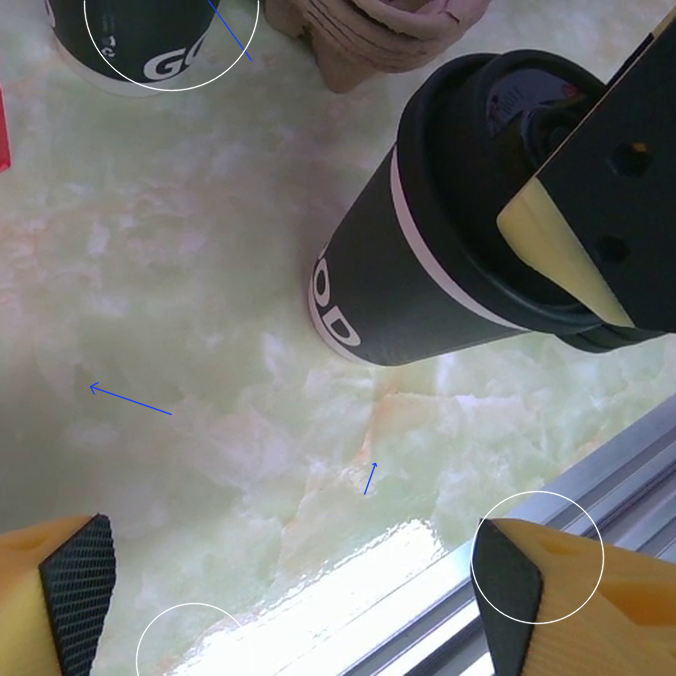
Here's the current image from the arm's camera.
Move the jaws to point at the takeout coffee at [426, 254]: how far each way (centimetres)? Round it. 4 cm to the right, then 2 cm up
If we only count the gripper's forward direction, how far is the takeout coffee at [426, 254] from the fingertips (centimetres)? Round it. 7 cm
